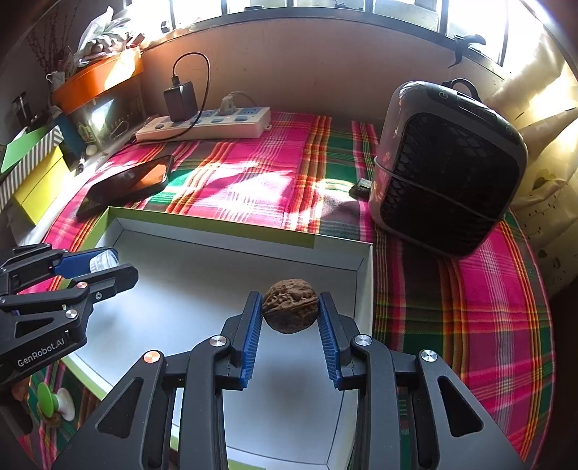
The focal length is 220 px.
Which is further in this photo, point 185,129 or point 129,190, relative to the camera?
point 185,129

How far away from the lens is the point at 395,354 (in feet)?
0.232

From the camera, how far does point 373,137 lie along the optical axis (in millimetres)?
307

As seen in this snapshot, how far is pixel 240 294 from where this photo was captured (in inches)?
6.05

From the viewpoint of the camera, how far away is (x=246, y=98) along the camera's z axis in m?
0.352

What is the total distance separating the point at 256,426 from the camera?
0.100 metres

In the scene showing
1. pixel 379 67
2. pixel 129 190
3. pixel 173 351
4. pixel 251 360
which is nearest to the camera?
pixel 251 360

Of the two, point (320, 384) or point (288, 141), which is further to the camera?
point (288, 141)

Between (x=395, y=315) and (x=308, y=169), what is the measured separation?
0.596 feet

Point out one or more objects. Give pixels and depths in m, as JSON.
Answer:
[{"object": "small dark heater", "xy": [446, 168], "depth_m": 0.113}, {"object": "jar", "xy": [103, 261], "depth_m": 0.118}, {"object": "brown walnut", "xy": [290, 306], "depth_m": 0.104}]

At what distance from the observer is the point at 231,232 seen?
0.156 metres

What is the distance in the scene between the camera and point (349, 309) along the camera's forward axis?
0.144m

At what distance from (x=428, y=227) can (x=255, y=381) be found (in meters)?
0.166

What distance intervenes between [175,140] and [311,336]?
14.19 inches

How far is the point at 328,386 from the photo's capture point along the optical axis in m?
0.115

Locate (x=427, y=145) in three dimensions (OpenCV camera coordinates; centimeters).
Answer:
(9.0, -6.2, 11.2)

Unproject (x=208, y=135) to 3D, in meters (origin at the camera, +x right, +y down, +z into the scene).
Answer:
(-0.121, -0.167, 0.301)

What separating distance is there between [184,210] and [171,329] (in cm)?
12.0
